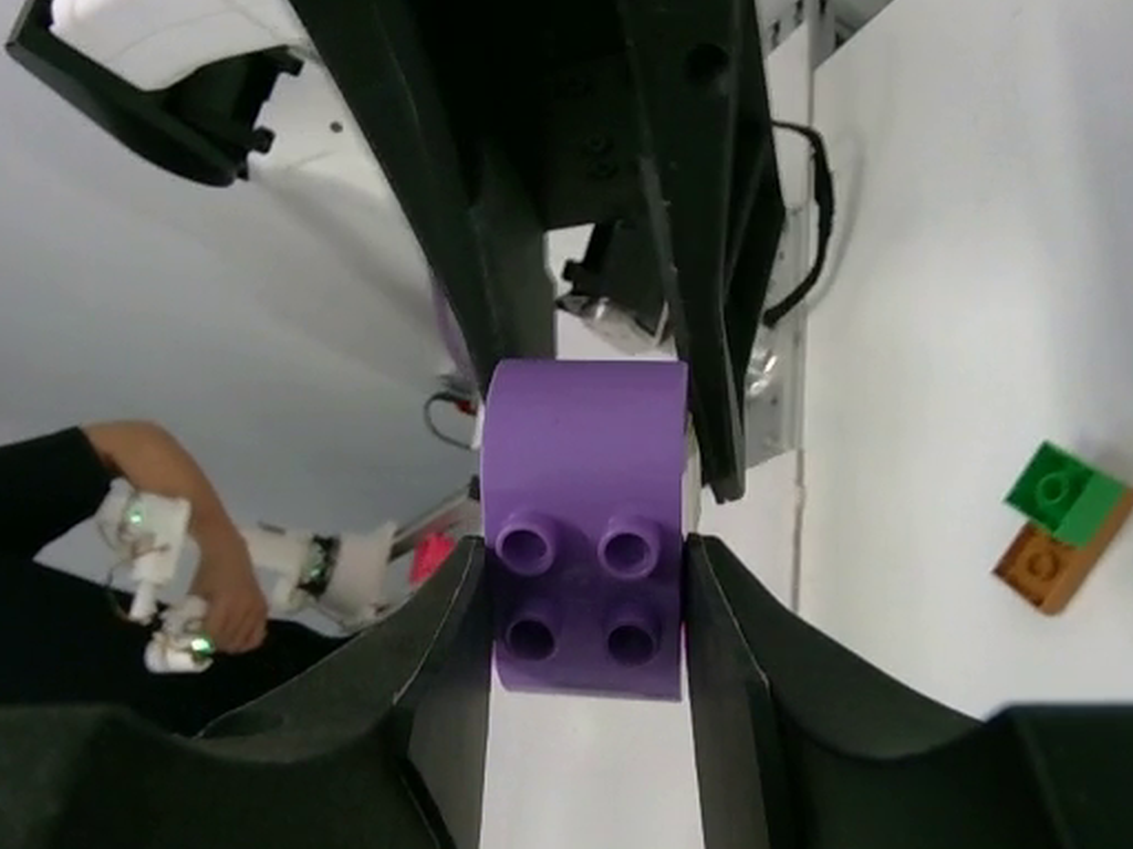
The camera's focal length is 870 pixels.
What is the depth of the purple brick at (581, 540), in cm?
14.3
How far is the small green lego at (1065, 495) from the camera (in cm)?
33.9
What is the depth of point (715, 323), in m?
0.164
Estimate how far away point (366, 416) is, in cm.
157.0
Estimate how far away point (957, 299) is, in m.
0.481
